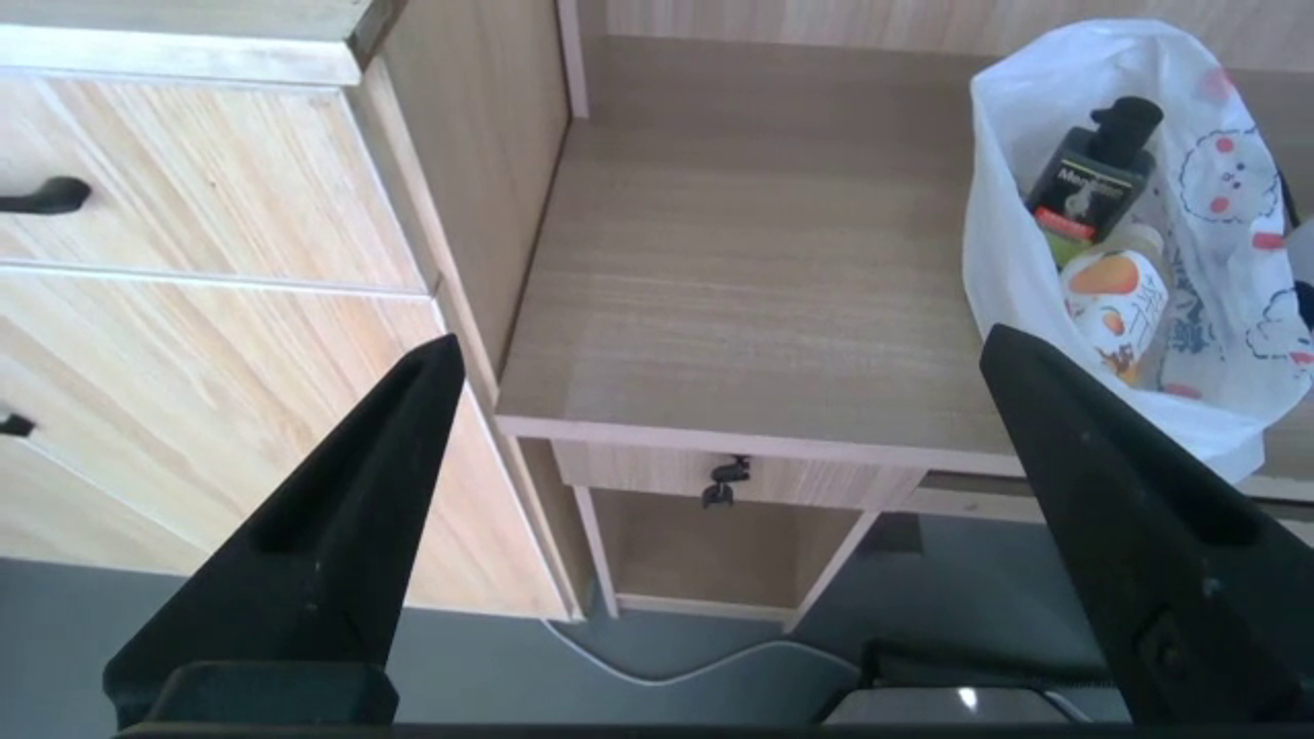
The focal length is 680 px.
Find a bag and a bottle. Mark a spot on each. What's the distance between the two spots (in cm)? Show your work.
Bag: pixel (1239, 360), depth ≈ 43.7 cm
Bottle: pixel (1089, 187), depth ≈ 46.5 cm
Gap in the image plane ≈ 14.4 cm
Depth gap = 46.5 − 43.7 = 2.8 cm
Straight-line distance = √(gap in the image plane² + depth gap²) = √(14.4² + 2.8²) = 14.7 cm
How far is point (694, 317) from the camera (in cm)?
49.5
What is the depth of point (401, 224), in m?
0.324
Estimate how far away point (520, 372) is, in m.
0.468
